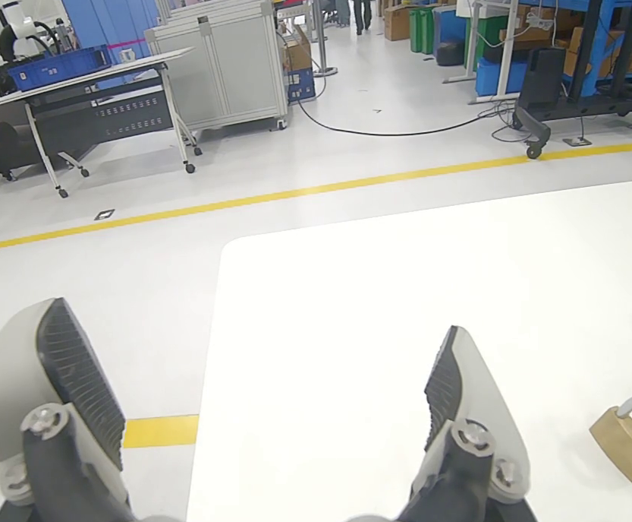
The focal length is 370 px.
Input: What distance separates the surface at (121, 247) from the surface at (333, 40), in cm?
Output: around 537.1cm
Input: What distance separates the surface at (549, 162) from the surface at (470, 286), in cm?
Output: around 208.7cm
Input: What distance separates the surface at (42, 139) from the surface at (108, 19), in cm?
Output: around 447.8cm
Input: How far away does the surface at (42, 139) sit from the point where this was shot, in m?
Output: around 2.651m
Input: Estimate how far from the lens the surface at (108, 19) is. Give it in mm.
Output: around 5817mm
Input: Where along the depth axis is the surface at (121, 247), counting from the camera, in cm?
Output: around 194.0cm
